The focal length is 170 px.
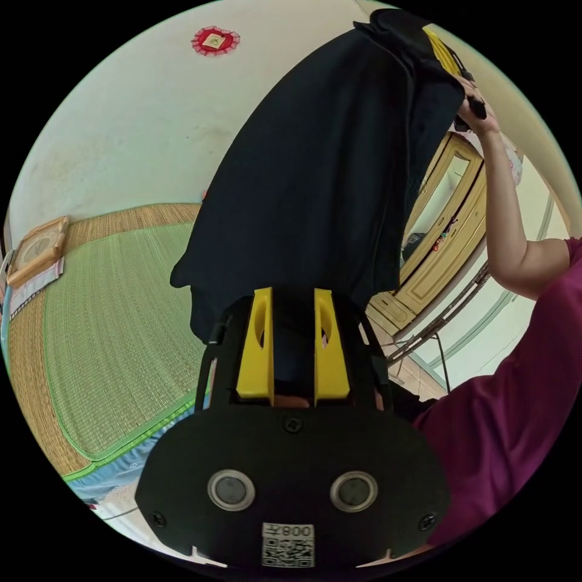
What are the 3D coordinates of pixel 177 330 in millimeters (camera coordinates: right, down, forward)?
(-471, 134, 585)

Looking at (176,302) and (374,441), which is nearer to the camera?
(374,441)

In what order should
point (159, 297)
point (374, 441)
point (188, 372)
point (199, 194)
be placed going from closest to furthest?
1. point (374, 441)
2. point (188, 372)
3. point (159, 297)
4. point (199, 194)

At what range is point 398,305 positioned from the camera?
6.925 feet

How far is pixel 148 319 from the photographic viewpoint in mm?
542

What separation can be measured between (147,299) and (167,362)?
0.320 meters

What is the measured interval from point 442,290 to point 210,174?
9.618ft

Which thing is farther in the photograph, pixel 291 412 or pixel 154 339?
pixel 154 339

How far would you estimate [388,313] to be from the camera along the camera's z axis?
2228 millimetres

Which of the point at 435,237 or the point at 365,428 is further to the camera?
the point at 435,237

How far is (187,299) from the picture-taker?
0.705 m

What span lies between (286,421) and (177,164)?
163.6 cm

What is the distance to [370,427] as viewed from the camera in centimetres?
4.5

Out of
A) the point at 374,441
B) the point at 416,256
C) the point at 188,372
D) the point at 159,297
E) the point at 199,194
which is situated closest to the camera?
the point at 374,441

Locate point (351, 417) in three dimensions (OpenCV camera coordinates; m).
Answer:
(0.020, 0.042, 0.048)

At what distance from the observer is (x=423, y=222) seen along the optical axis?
1.695 meters

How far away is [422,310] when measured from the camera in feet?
6.360

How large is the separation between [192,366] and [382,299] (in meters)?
2.332

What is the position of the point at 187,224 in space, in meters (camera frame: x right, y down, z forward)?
(-0.853, -0.573, 1.130)

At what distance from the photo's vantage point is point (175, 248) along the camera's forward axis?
899 millimetres

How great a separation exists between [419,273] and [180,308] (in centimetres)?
241.8

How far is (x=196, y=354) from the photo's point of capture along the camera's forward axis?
0.564 m

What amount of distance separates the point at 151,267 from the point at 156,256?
11.2 centimetres
